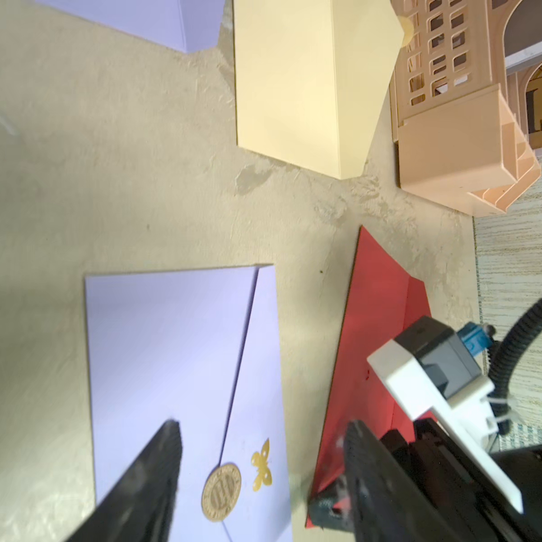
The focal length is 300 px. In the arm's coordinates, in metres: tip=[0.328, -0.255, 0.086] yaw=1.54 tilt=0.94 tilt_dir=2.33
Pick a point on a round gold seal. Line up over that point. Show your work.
Round gold seal: at (222, 488)
Going straight down, the gripper lands at: (167, 392)
Gap right in the picture ~ 0.034 m
Gap up in the picture ~ -0.052 m
Picture right, in the arm's axes = (cos(yaw), sin(yaw)) = (cos(1.54), sin(1.54)) = (0.031, 1.000)
Picture up, in the arm's axes = (-sin(yaw), cos(yaw)) = (-1.000, 0.031)
Move = gap right * picture right + gap up * picture up = 0.034 * (0.031, 1.000) + (-0.052) * (-1.000, 0.031) = (0.053, 0.032) m
Target = tip + move = (0.328, -0.255) + (0.053, 0.032) = (0.381, -0.223) m
Distance to move = sqrt(0.053**2 + 0.032**2) = 0.062 m
Lined up before the move (within 0.02 m)? 0.062 >= 0.02, so no
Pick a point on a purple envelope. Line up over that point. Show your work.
Purple envelope: at (177, 23)
Going straight down, the gripper lands at: (167, 392)
Gap right in the picture ~ -0.007 m (as if seen from straight overhead; perspective puts the point's pixel right of the landing spot)
Gap up in the picture ~ 0.175 m
Picture right, in the arm's axes = (cos(yaw), sin(yaw)) = (cos(1.54), sin(1.54)) = (0.031, 1.000)
Picture up, in the arm's axes = (-sin(yaw), cos(yaw)) = (-1.000, 0.031)
Move = gap right * picture right + gap up * picture up = -0.007 * (0.031, 1.000) + 0.175 * (-1.000, 0.031) = (-0.175, -0.002) m
Target = tip + move = (0.328, -0.255) + (-0.175, -0.002) = (0.153, -0.257) m
Distance to move = sqrt((-0.175)**2 + (-0.002)**2) = 0.175 m
Lined up before the move (within 0.02 m)? 0.175 >= 0.02, so no
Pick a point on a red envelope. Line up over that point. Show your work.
Red envelope: at (387, 301)
Going straight down, the gripper lands at: (167, 392)
Gap right in the picture ~ 0.224 m
Gap up in the picture ~ 0.043 m
Picture right, in the arm's axes = (cos(yaw), sin(yaw)) = (cos(1.54), sin(1.54)) = (0.031, 1.000)
Picture up, in the arm's axes = (-sin(yaw), cos(yaw)) = (-1.000, 0.031)
Move = gap right * picture right + gap up * picture up = 0.224 * (0.031, 1.000) + 0.043 * (-1.000, 0.031) = (-0.036, 0.225) m
Target = tip + move = (0.328, -0.255) + (-0.036, 0.225) = (0.292, -0.030) m
Distance to move = sqrt((-0.036)**2 + 0.225**2) = 0.228 m
Lined up before the move (within 0.02 m)? 0.228 >= 0.02, so no
